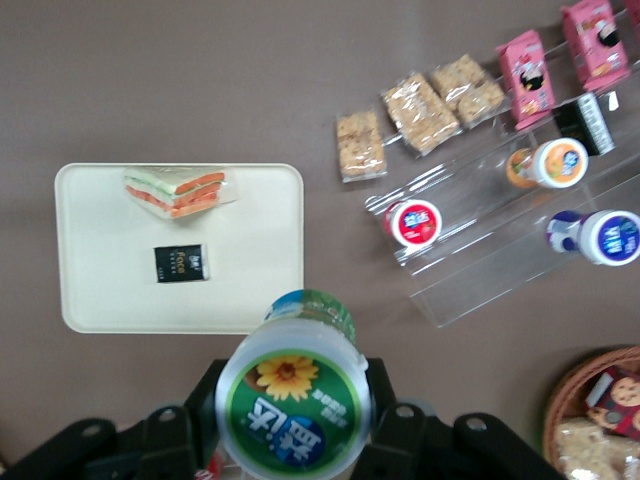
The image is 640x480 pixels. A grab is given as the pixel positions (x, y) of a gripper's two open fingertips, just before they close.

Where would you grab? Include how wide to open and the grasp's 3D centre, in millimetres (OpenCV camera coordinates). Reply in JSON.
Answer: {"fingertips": [[403, 253], [416, 192]], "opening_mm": 75, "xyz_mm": [103, -21, 461]}

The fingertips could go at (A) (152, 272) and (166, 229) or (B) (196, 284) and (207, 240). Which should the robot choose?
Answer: B

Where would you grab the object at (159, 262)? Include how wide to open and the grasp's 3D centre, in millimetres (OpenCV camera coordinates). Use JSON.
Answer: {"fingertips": [[181, 237], [186, 285]], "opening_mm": 75, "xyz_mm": [-217, 33, 598]}

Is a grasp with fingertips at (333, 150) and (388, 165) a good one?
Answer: Yes

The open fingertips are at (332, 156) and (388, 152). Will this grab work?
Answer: Yes

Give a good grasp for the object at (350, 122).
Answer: [[331, 149], [387, 143]]

